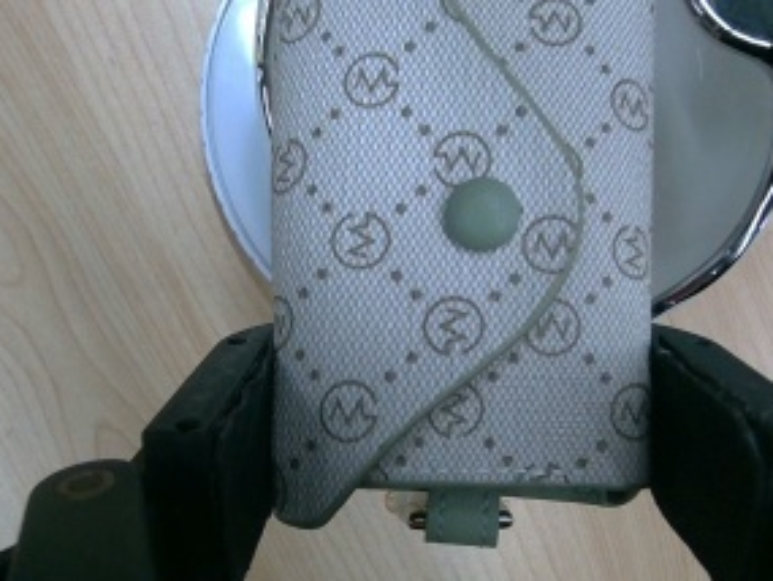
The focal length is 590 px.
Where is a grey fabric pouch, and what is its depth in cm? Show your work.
Position in the image: (462, 221)
Edges: (275, 272), (646, 272)
Apparent span = 646 − 275 = 371 px
True span ≈ 5.4 cm
Depth = focal length × true span / apparent span = 590 × 5.4 / 371 = 8.6 cm
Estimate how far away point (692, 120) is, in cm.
14.1
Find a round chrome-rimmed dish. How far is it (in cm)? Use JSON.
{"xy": [722, 164], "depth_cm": 13.9}
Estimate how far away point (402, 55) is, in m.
0.083
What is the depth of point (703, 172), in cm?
14.2
